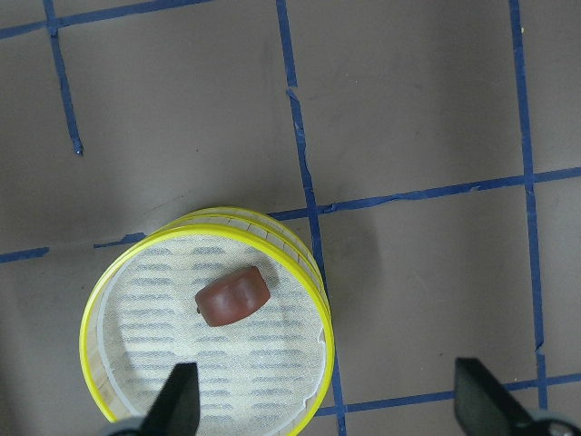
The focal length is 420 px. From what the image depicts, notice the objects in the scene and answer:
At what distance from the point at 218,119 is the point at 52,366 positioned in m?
0.35

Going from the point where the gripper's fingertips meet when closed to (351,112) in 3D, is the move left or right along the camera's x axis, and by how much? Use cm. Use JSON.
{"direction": "right", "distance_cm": 4.9}

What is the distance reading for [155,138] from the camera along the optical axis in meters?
0.46

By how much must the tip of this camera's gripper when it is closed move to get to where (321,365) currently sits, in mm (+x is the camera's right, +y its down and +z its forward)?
(13, 76, 219)

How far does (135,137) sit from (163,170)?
46 millimetres

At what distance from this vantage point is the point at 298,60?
44.2cm

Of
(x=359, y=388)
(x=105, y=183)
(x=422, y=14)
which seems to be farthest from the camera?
(x=359, y=388)

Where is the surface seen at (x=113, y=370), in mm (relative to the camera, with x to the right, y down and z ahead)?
(-172, 146, 395)

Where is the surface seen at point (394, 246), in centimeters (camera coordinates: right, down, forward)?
(11.0, 3.5, 46.9)

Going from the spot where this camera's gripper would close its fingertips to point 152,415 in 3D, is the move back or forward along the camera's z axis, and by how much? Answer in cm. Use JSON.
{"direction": "back", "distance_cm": 4.8}

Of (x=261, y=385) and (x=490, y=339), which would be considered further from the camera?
(x=490, y=339)

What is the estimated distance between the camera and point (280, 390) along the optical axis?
403 mm

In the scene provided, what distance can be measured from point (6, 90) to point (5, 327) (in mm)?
272

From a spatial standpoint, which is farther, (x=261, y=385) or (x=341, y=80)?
(x=341, y=80)

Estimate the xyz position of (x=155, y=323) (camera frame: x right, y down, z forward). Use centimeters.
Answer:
(-13.5, 10.4, 40.3)

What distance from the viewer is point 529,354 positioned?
0.48m

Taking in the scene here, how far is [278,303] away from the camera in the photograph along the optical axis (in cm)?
39.2

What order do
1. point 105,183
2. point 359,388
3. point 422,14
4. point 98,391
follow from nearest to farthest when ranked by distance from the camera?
point 98,391 < point 422,14 < point 105,183 < point 359,388

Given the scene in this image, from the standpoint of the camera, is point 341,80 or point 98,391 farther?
point 341,80

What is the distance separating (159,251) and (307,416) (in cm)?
19.9

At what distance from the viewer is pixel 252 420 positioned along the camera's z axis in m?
0.41

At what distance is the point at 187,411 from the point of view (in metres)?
0.13

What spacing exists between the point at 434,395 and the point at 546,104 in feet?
1.15

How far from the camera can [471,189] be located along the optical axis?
45.8cm

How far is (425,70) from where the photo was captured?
1.446 feet

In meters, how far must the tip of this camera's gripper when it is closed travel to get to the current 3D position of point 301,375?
0.25

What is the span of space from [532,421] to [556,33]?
454 millimetres
